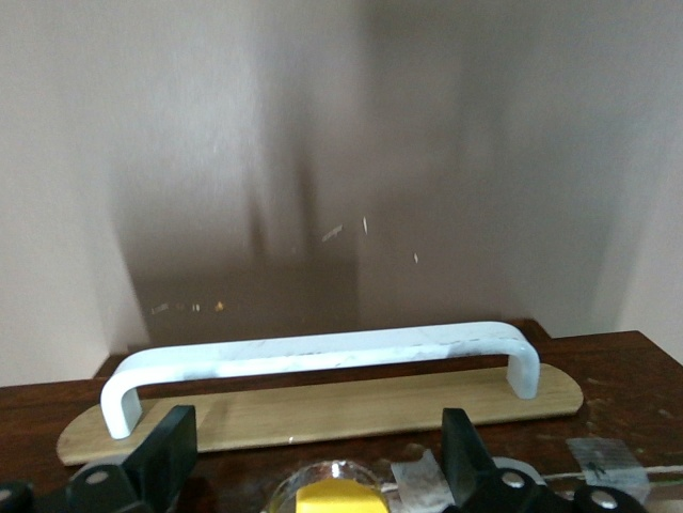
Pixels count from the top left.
Question: From point column 236, row 299, how far is the handle at column 321, row 351?
Answer: roughly 0.159 meters

Question: Who is nearer to the camera, point column 380, row 87 or the handle at column 321, row 351?
Answer: the handle at column 321, row 351

Question: I need to know: is point column 236, row 299 nearer the camera than point column 213, row 479 is? (yes/no)
Answer: no

Question: Can you tell how much farther the camera is from point column 60, row 313 than from point column 653, row 55?
Answer: roughly 0.042 meters

Question: What's the camera depth reading for point column 485, row 375?
Answer: roughly 0.205 meters

Question: Camera distance of point column 294, row 440?
Answer: roughly 0.173 meters

